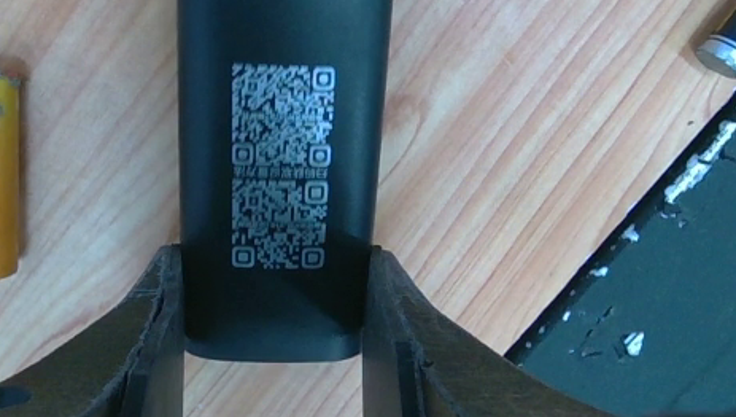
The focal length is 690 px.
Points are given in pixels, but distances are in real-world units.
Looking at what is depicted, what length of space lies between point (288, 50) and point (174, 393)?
6.3 cm

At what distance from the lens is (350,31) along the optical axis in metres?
0.125

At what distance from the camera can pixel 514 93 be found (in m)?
0.149

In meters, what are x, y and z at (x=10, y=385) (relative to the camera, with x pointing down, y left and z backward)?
(0.020, 0.041, -0.075)

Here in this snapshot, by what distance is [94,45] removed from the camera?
0.131m

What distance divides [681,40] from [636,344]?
0.233 feet

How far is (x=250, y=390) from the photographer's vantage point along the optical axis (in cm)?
16.3

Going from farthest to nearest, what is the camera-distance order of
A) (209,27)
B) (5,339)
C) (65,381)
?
1. (5,339)
2. (209,27)
3. (65,381)

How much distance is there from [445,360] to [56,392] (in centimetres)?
4.8

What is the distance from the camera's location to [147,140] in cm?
13.9

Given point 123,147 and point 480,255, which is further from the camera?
point 480,255

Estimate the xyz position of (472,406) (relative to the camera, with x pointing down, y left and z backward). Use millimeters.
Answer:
(20, -11, -74)

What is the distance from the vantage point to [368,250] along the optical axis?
14.2 centimetres

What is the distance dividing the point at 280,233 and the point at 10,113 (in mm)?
58

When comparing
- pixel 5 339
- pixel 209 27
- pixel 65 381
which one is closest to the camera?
pixel 65 381

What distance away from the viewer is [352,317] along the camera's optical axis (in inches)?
5.67

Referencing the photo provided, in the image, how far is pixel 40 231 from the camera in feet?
0.465

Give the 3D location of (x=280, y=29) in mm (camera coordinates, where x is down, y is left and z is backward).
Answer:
(-33, 16, -123)

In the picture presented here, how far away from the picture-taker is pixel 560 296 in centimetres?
16.9

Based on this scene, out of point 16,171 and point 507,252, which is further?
point 507,252

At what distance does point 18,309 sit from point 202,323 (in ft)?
0.148

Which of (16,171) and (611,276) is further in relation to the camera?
(611,276)

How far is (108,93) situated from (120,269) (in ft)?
0.129
